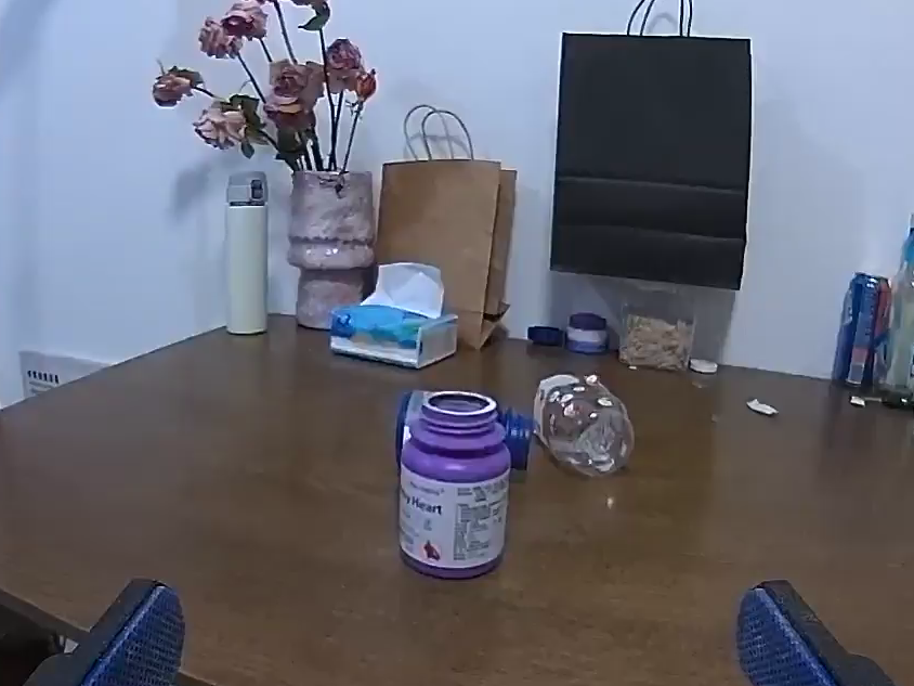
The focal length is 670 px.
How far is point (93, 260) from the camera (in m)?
1.223
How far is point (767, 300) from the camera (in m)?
0.891
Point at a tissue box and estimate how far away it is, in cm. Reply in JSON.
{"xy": [377, 333], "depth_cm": 81.2}
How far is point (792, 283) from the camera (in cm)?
87.2
